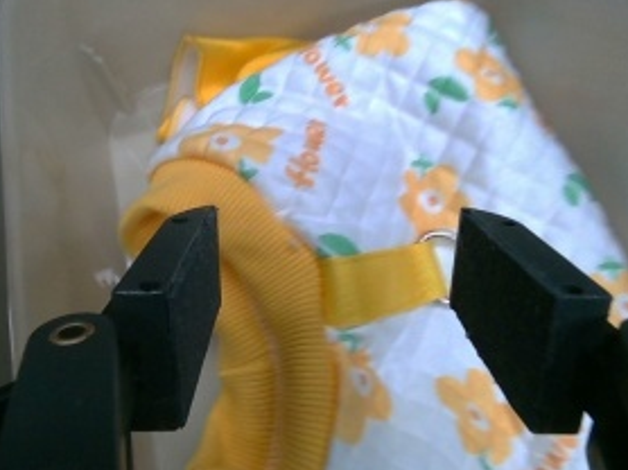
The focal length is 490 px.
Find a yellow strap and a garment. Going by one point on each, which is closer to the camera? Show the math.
Yellow strap: pixel (380, 283), depth ≈ 14.4 cm
Garment: pixel (376, 132), depth ≈ 17.0 cm
Depths: 14.4 < 17.0
Closer to the camera: yellow strap
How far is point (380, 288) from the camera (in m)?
0.144
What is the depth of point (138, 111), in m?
0.208
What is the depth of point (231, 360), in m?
0.143
